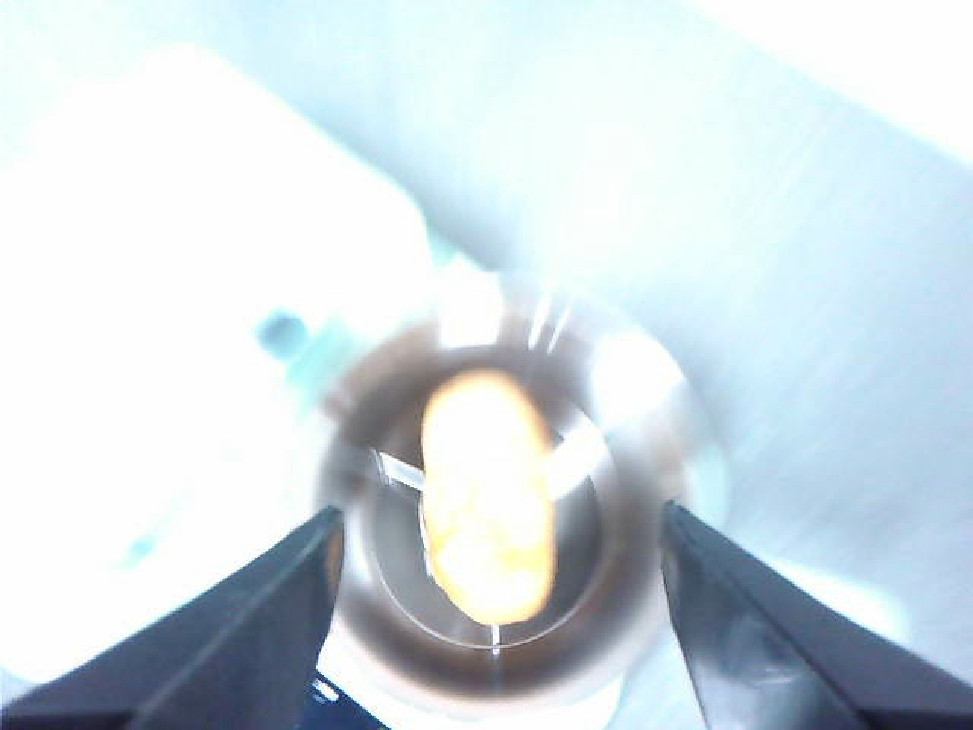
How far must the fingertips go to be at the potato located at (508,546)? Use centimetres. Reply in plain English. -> I'd put it at 11.1 cm.
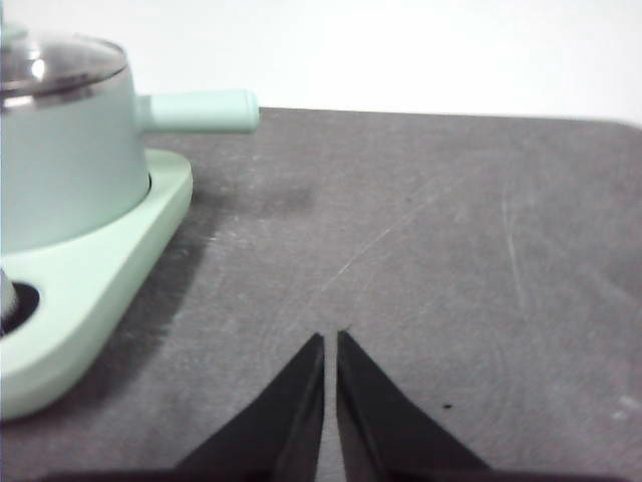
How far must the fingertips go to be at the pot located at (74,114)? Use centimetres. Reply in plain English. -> I'd put it at 21.9 cm.
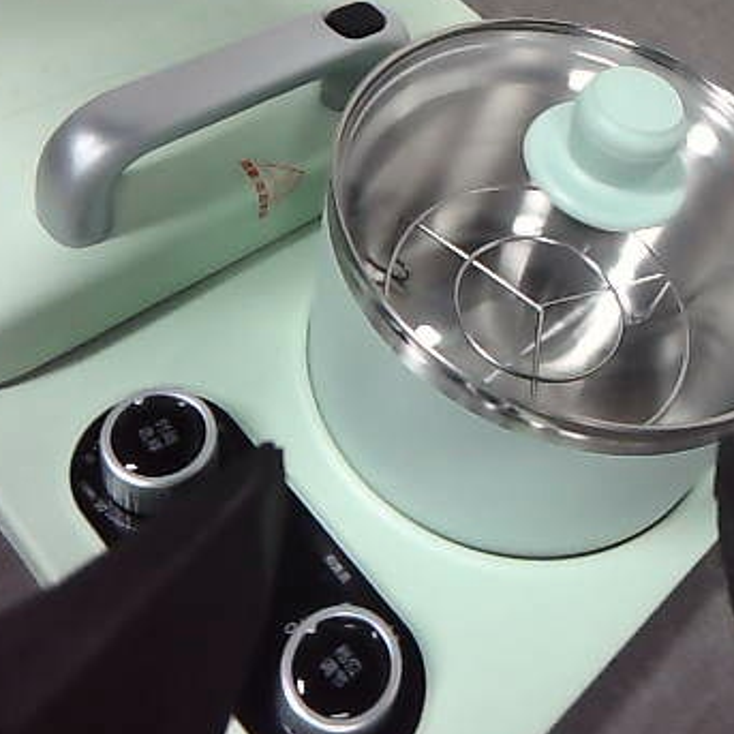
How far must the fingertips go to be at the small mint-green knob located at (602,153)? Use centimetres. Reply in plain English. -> I'd put it at 14.7 cm.
